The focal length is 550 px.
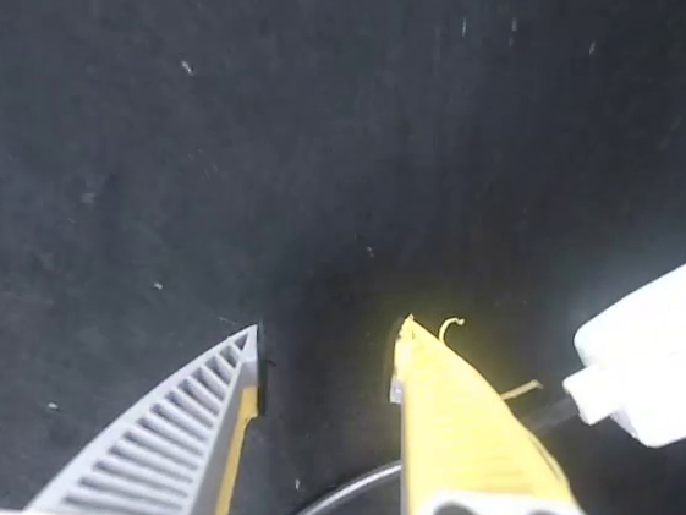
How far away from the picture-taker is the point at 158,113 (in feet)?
0.429

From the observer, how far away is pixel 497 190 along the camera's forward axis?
0.446 ft

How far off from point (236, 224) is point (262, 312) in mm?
23

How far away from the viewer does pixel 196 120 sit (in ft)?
0.431

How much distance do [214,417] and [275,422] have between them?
0.154 ft

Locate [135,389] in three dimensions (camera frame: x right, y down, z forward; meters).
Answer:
(-0.052, 0.033, 0.138)

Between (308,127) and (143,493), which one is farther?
(308,127)

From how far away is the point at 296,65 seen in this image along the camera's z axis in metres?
0.131

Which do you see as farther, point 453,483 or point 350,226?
point 350,226

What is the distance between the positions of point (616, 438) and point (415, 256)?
6.9 centimetres

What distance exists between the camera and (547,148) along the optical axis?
13.5cm

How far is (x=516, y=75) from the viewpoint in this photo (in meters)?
0.133

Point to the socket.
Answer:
(660, 363)

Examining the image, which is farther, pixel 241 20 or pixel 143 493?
pixel 241 20

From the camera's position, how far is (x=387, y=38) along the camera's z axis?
0.429 ft

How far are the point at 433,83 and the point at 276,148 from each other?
0.040 metres

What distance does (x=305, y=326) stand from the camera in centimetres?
13.8

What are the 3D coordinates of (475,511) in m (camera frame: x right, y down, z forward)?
(0.018, 0.034, 0.075)
